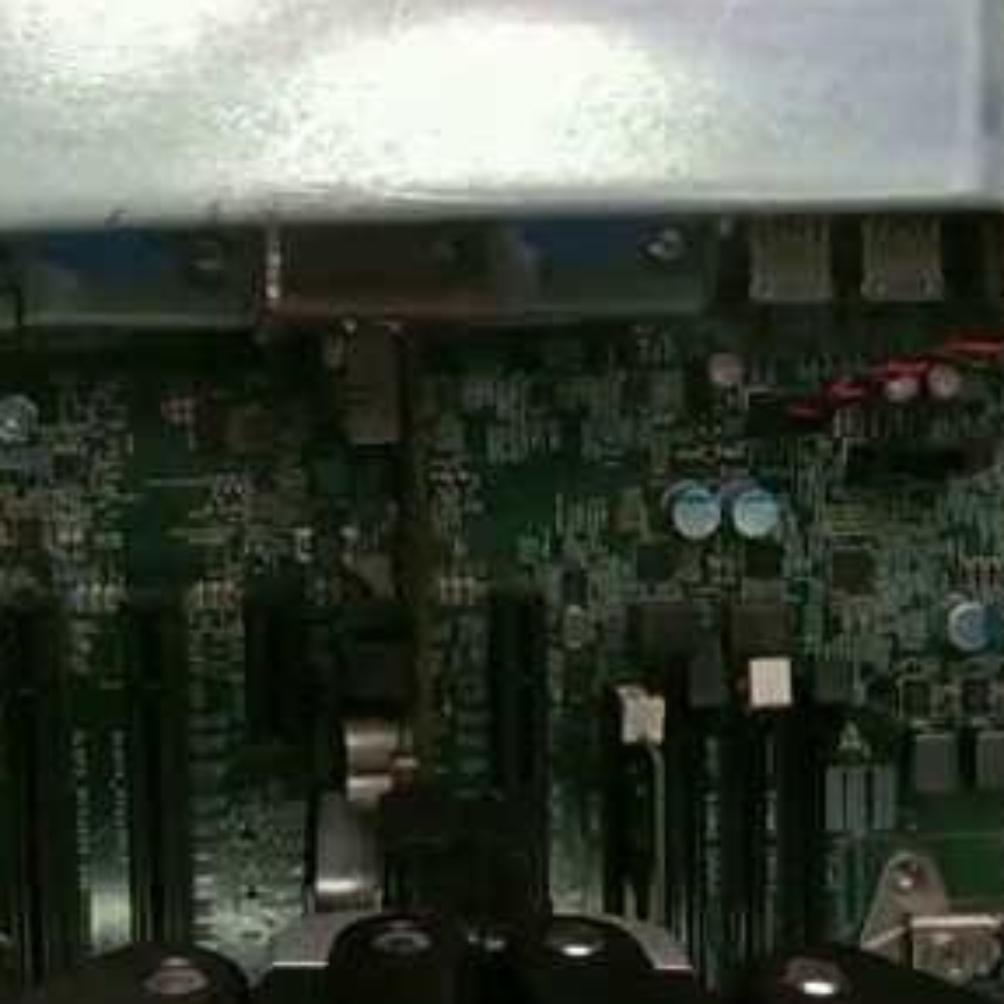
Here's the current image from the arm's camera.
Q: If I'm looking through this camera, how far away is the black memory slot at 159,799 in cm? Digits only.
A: 23.4
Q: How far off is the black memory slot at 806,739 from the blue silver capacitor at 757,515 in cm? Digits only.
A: 3.9
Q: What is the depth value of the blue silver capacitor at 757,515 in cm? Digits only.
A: 22.7
